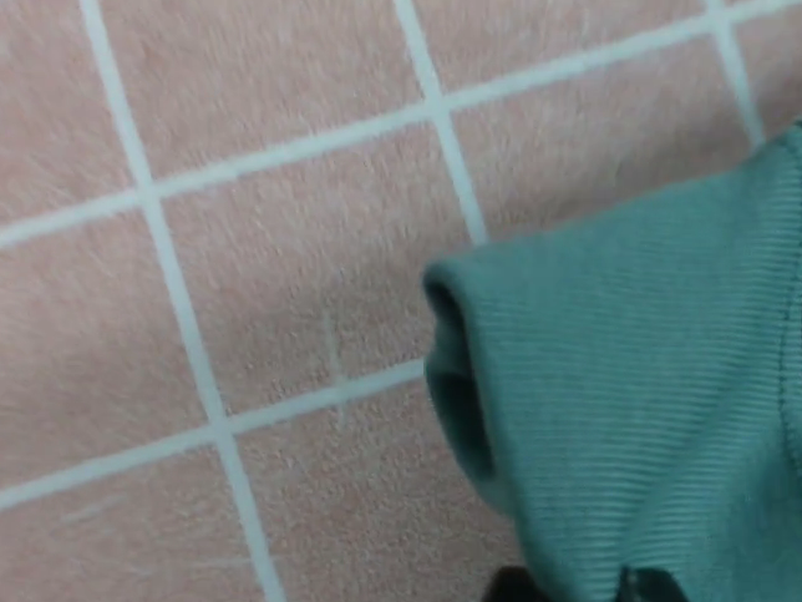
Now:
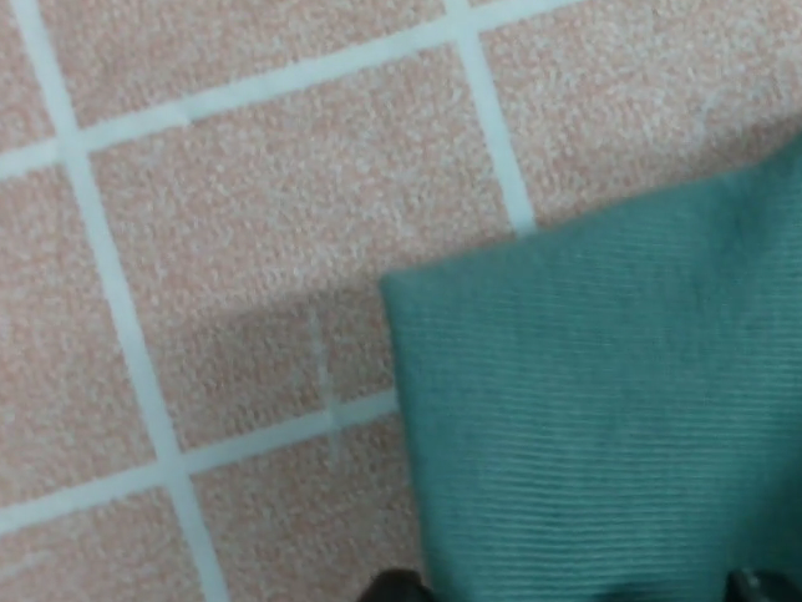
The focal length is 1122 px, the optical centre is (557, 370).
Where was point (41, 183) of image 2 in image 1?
[125, 221]
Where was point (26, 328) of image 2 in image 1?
[111, 327]
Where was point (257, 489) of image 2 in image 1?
[283, 446]
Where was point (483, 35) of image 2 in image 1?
[453, 113]
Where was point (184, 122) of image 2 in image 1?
[233, 176]
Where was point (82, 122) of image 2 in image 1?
[156, 177]
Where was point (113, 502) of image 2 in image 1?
[174, 457]
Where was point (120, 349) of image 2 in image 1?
[181, 342]
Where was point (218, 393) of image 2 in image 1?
[254, 374]
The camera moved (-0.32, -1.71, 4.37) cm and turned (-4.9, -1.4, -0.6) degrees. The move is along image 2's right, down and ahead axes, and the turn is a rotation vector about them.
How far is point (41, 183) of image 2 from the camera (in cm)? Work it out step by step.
Same point in image 1: (125, 221)
Lens distortion: small
Corrected for the turn = (125, 221) rotated by (4.9, 1.4, 0.6) degrees = (152, 119)
Disparity in x = 152 - 41 = 111 px
Pixels from centre = 152 - 557 = -405 px
Depth = (focal length * move right - pixels from centre * move ahead) / disparity = (1122 * (-0.32) - (-405) * 4.37) / 111 = (-359.04 - (-1769.85)) / 111 = 1410.81 / 111 = 12.7 cm
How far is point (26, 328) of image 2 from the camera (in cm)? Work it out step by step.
Same point in image 1: (111, 327)
Lens distortion: small
Corrected for the turn = (111, 327) rotated by (4.9, 1.4, 0.6) degrees = (140, 227)
Disparity in x = 140 - 26 = 114 px
Pixels from centre = 140 - 557 = -417 px
Depth = (focal length * move right - pixels from centre * move ahead) / disparity = (1122 * (-0.32) - (-417) * 4.37) / 114 = (-359.04 - (-1822.29)) / 114 = 1463.25 / 114 = 12.8 cm
